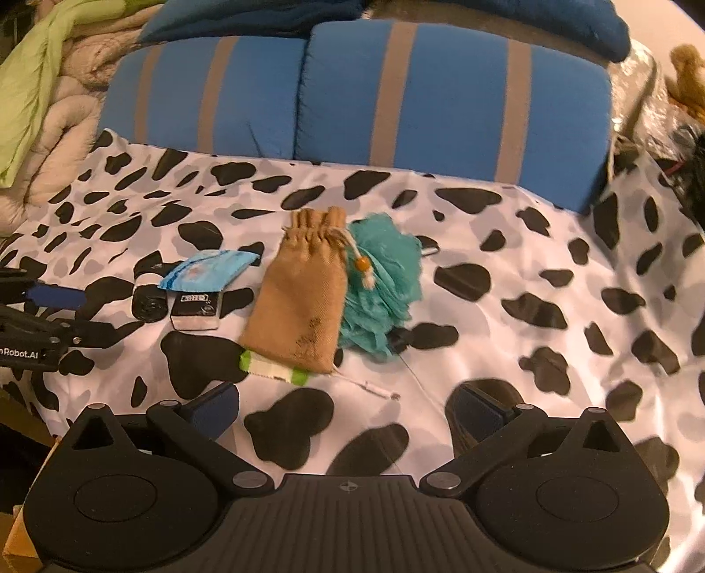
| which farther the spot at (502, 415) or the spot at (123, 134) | the spot at (123, 134) |
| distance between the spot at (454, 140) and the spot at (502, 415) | 51.6 cm |
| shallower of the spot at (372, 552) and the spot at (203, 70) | the spot at (372, 552) |
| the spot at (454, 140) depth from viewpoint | 48.2 cm |
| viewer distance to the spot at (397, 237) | 28.8 cm |
